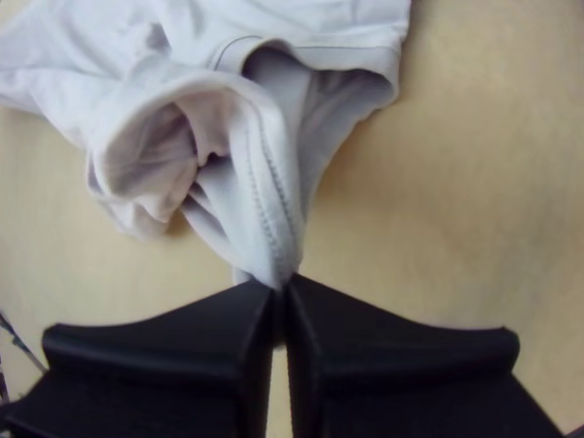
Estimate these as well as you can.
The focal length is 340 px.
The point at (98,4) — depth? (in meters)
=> ~0.242 m
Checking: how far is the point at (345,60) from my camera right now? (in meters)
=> ~0.168 m
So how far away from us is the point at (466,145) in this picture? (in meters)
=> ~0.181 m
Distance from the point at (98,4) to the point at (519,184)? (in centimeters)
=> ~39.2 cm
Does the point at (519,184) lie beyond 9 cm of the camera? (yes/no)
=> Yes
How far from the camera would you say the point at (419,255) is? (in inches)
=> ~7.6 in
